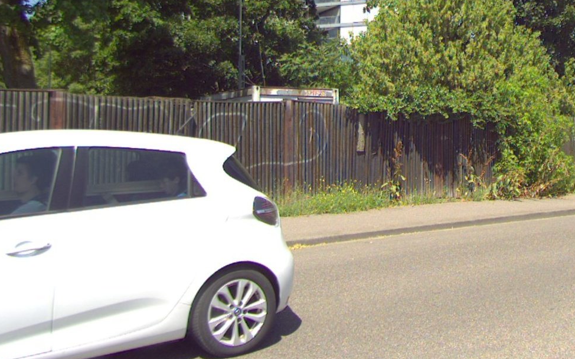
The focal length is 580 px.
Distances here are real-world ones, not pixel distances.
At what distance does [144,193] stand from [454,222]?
6.82m

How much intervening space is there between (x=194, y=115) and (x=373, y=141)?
12.9 ft

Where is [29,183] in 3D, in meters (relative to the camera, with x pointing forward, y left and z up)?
(3.78, 1.55, -0.01)

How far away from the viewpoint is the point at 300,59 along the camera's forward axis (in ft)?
105

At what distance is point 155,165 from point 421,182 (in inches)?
371

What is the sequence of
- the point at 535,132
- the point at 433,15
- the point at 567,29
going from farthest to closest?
1. the point at 567,29
2. the point at 433,15
3. the point at 535,132

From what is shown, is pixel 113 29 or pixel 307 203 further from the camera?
pixel 113 29

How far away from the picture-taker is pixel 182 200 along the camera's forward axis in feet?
13.5

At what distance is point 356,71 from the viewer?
1708 cm

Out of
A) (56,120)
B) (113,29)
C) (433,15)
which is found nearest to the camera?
(56,120)

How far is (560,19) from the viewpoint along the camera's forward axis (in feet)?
68.3

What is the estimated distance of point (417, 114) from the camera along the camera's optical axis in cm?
1248

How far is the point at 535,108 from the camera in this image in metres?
14.1

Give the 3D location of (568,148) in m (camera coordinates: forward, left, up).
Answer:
(15.87, -8.06, 0.81)

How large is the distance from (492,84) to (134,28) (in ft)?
58.1

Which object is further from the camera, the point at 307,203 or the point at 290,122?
the point at 290,122

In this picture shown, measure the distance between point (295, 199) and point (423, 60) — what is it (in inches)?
556

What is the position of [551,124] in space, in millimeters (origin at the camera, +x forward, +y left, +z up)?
(13951, -6650, 1322)

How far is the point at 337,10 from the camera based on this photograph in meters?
78.0

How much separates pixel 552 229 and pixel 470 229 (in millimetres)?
1355

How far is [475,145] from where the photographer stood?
13852 millimetres

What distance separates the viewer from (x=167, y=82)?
32.9 m

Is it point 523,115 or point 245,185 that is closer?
point 245,185
